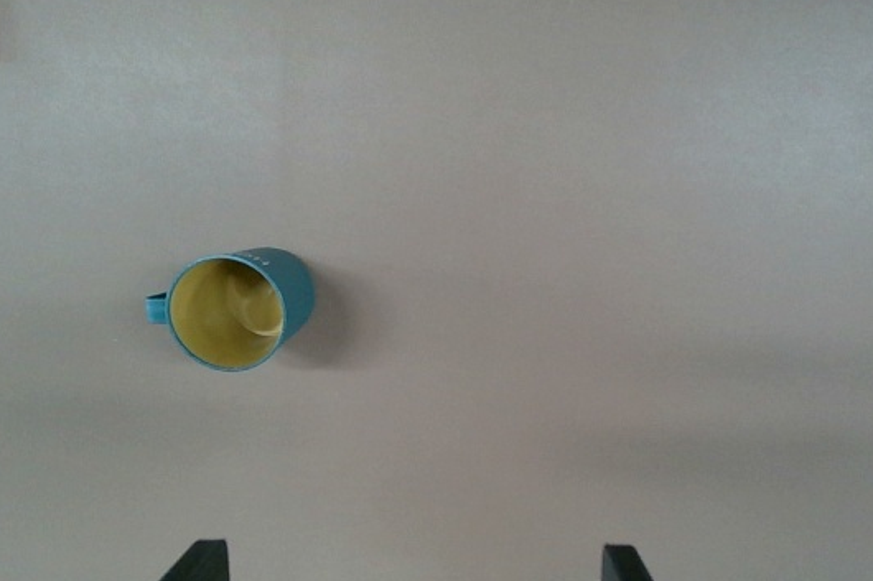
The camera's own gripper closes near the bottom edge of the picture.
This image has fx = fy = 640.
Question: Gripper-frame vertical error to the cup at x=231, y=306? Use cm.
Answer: 3.4 up

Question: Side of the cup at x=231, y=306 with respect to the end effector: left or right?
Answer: left

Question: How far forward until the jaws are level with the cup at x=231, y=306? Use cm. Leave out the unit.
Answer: 36.8

